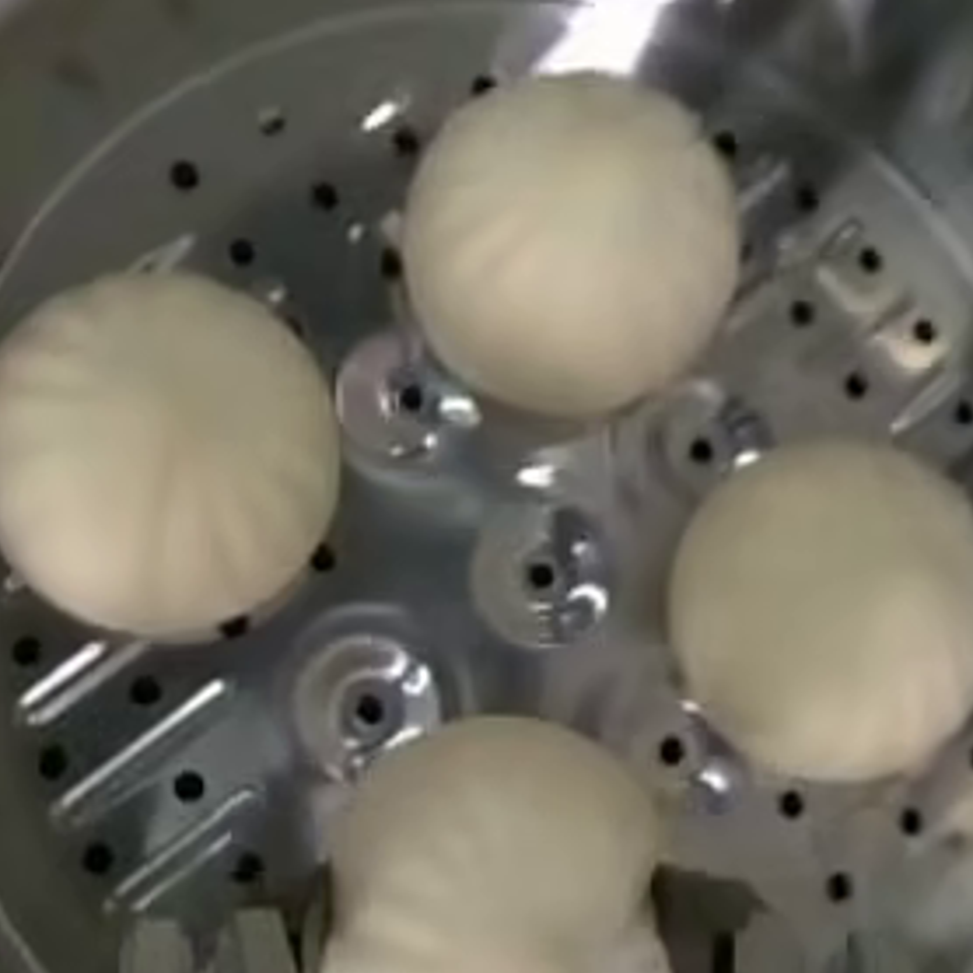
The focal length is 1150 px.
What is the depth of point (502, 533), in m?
0.27
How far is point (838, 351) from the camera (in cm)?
28.3
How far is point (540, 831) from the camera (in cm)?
22.5
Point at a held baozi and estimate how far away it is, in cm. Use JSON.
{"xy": [491, 862], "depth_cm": 22.2}
